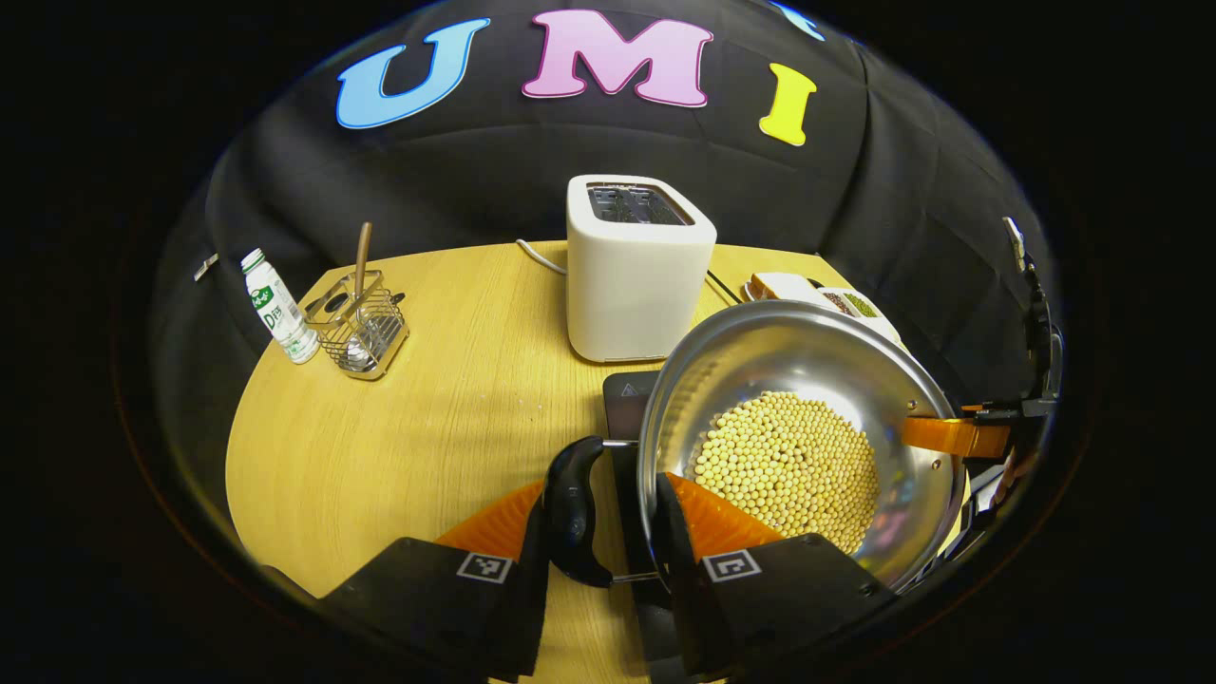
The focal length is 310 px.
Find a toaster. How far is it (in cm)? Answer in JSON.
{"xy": [638, 271], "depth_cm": 23.6}
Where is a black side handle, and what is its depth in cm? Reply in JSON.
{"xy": [574, 508], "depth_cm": 10.5}
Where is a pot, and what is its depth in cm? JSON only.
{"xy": [798, 456], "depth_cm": 18.7}
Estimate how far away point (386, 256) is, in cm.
53.8
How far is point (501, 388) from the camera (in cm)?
30.5
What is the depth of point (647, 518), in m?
0.105
